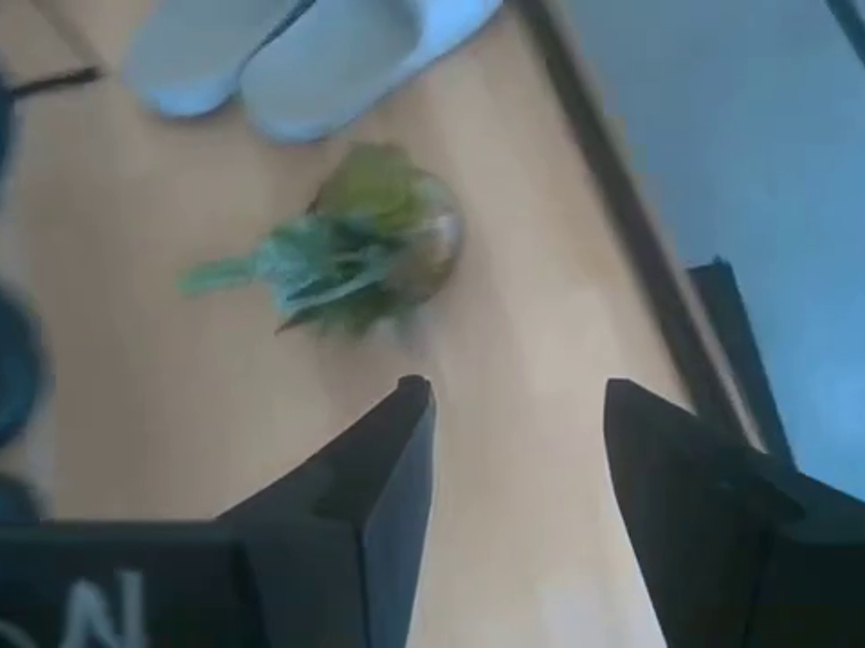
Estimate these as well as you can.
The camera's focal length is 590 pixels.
### Determine if the end effector, advanced 50 cm along its pointing direction, would still be short of the small green potted plant.
No.

### how far do the fingers have to go forward to get to the light grey-white slide at (x=357, y=45)
[centimetres] Leave out the unit.
40.0

### Whether the light grey-white slide at (x=357, y=45) is to the gripper's right.
No.

### How far do I need to slide sideways to line up with the small green potted plant in centimetres? Leave out the unit. Use signs: + is right.
-6.9

